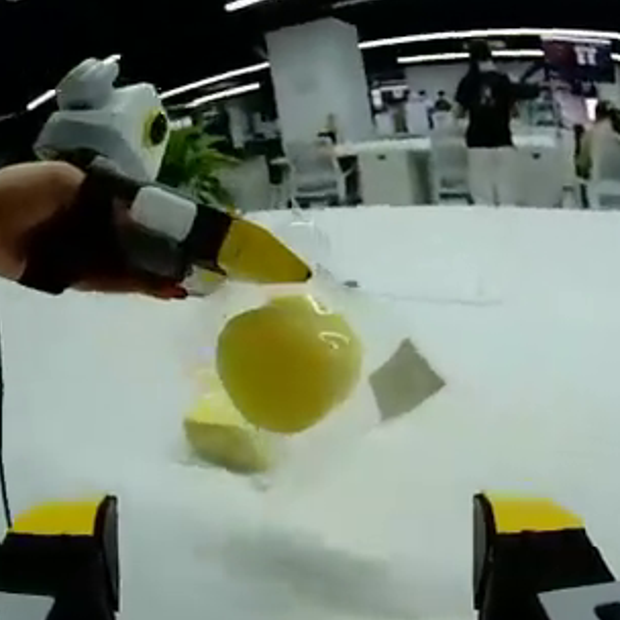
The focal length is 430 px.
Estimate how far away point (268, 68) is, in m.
5.039
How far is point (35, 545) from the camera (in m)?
0.071
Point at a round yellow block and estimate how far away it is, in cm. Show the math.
Position in the image: (288, 362)
Edge pixels: (230, 393), (352, 332)
Span in the image = sqrt((352 - 230)**2 + (393 - 332)**2) = 136 px
Actual span ~ 7.7 cm
Depth = focal length * actual span / span in the image = 430 * 7.7 / 136 = 24.3 cm
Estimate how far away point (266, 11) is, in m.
4.466
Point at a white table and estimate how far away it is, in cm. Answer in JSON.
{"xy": [618, 400], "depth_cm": 33.4}
